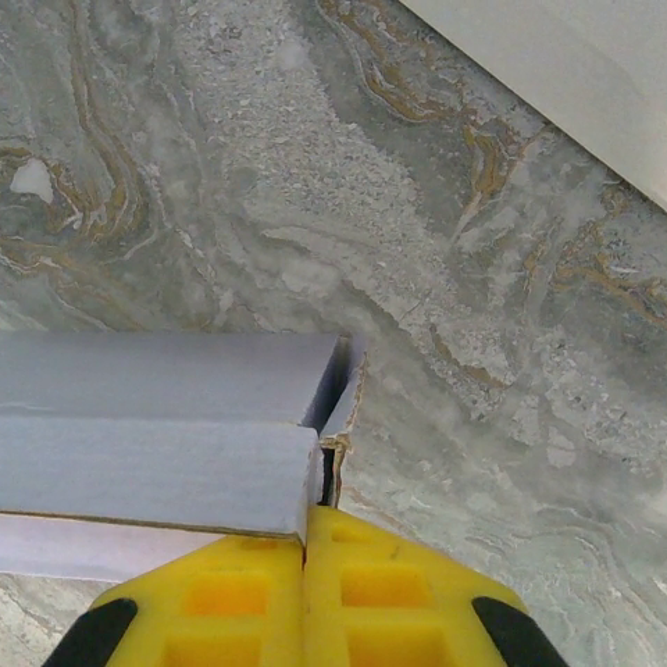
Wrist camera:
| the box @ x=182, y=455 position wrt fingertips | left by 20 millimetres / up by 16 millimetres / forward by 3 millimetres |
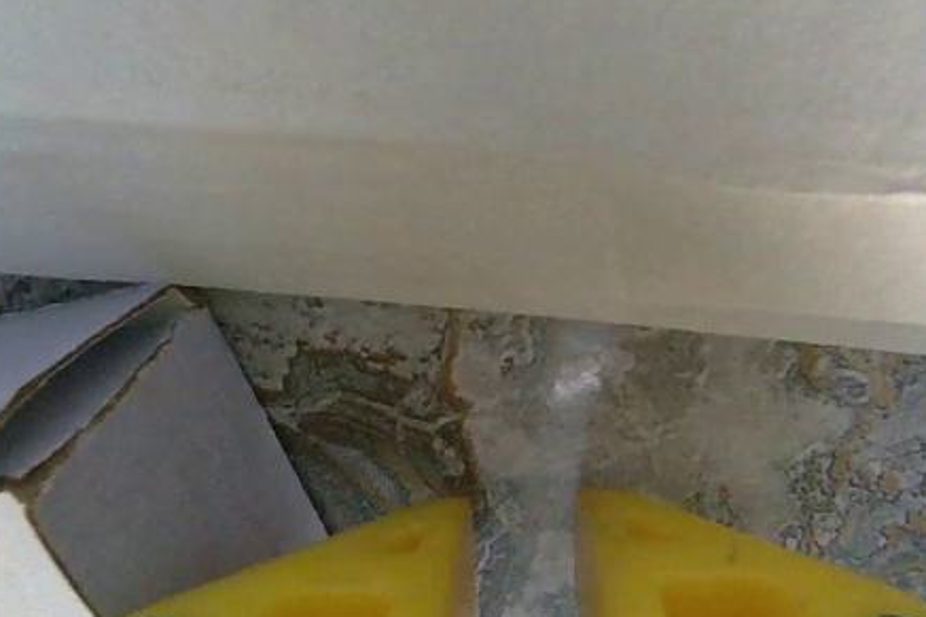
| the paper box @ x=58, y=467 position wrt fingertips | left by 37 millimetres / up by 27 millimetres / back by 20 millimetres |
